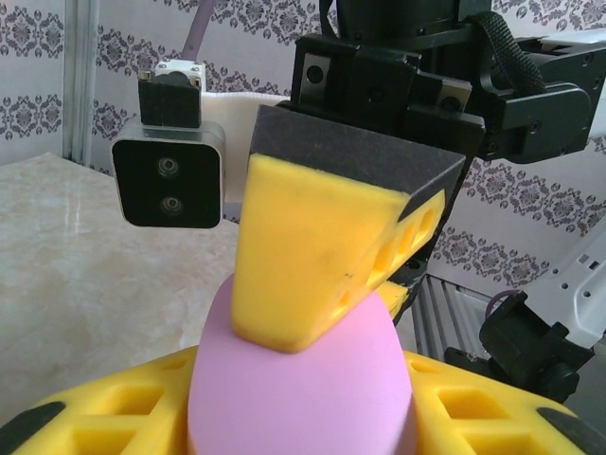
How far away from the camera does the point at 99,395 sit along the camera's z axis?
0.212 ft

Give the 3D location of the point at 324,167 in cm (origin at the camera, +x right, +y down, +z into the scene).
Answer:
(0.6, -1.3, 7.4)

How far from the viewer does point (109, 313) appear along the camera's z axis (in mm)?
402

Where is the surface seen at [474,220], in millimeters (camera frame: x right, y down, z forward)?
(316, -18, 657)

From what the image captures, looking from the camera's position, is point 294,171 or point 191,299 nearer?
point 294,171

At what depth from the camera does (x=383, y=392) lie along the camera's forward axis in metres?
0.065

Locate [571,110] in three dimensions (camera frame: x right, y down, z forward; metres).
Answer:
(0.137, -0.060, 0.184)

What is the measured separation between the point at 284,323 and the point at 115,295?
418 millimetres

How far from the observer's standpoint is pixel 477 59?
7.21 inches

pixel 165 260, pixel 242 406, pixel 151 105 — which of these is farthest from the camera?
pixel 165 260

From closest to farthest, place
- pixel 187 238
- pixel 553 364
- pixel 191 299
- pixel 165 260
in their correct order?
pixel 553 364, pixel 191 299, pixel 165 260, pixel 187 238

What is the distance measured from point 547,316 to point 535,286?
0.032 metres

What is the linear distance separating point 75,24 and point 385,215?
788 millimetres

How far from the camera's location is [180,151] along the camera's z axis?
0.145 m

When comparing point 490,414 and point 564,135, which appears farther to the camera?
point 564,135

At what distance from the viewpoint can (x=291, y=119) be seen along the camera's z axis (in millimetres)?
95

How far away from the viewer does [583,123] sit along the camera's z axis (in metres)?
0.190

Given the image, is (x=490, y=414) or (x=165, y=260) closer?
(x=490, y=414)

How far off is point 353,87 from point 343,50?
0.048 feet

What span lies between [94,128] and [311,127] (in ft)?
2.577

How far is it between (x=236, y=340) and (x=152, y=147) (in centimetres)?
9.9

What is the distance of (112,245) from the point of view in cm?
50.7

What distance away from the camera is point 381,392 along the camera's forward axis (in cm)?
6.5
